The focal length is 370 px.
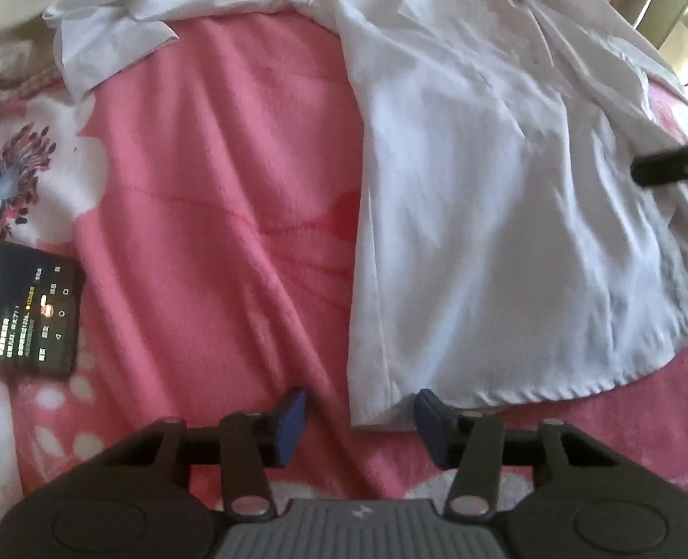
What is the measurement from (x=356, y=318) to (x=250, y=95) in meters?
0.174

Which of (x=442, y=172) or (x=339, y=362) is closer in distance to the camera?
(x=339, y=362)

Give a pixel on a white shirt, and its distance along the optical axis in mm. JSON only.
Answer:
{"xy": [482, 209], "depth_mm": 202}

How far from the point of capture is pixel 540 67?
28.2cm

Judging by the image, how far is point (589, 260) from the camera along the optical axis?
18.9 cm

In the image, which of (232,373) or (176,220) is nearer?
(232,373)

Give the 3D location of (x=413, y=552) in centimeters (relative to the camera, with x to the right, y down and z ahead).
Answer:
(1.1, 4.4, 4.7)

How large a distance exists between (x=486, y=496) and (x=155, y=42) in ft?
1.249

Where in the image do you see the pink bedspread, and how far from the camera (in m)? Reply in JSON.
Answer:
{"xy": [218, 194], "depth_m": 0.195}

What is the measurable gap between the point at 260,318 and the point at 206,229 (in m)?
0.059

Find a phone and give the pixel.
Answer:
(13, 309)

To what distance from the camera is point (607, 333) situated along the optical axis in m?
0.175

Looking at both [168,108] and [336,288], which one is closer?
[336,288]

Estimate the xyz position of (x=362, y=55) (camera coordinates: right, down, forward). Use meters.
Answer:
(0.012, -0.172, 0.247)

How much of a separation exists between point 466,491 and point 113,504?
7.1 centimetres

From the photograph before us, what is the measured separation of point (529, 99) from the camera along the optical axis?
25.2 centimetres

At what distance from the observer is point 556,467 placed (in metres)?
0.063

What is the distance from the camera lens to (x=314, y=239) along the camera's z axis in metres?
0.192

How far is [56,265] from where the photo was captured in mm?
177

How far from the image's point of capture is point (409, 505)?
2.34 inches
